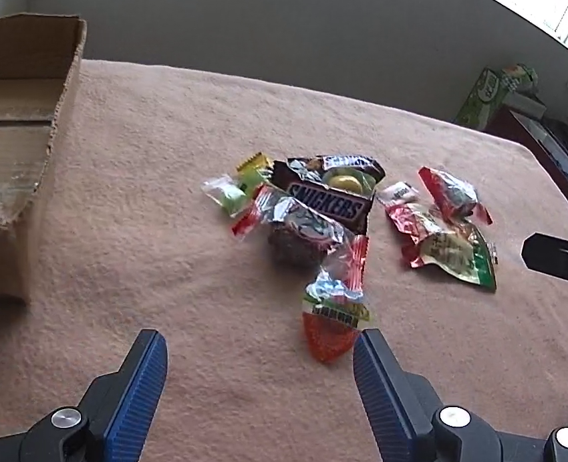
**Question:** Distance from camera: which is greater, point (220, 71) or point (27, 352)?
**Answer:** point (220, 71)

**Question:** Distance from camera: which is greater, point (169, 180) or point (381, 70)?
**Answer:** point (381, 70)

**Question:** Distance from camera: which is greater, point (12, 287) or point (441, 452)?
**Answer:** point (12, 287)

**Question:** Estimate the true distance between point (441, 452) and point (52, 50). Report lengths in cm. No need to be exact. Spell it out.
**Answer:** thirty-nine centimetres

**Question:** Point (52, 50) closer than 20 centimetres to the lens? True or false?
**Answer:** false

